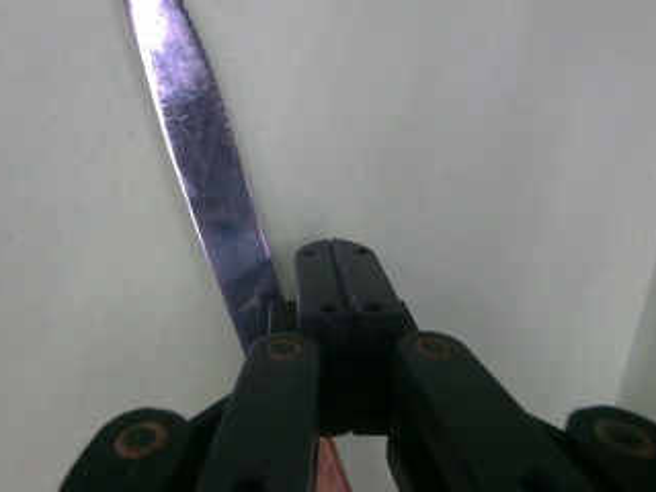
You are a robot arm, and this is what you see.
### Say how far point (203, 177) is from the serrated steel blade @ (199, 134). [cm]
1.0 cm

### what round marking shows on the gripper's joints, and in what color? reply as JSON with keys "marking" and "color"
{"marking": "ring", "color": "copper"}

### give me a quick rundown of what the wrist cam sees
A knife lies on a pale, lightly speckled surface, its shiny blade pointing toward the top left. A black gripper with its fingertips together reaches in from the bottom and covers part of the knife. A bit of reddish-brown, likely the handle, shows below the fingers.

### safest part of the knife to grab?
the handle, not the blade

